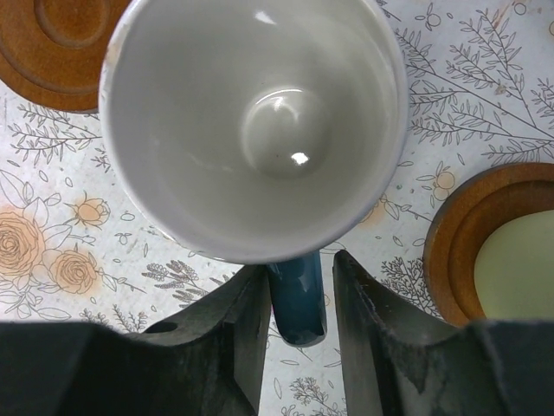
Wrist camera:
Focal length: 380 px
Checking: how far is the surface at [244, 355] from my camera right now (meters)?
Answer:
0.083 meters
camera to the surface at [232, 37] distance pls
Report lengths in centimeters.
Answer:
11.1 centimeters
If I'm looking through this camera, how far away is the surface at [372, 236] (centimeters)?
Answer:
21.0 centimeters
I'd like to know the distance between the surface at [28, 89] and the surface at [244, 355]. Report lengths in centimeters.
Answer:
20.4 centimeters
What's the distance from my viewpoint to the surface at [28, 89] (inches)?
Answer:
8.3 inches
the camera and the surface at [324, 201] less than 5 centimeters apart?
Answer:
no
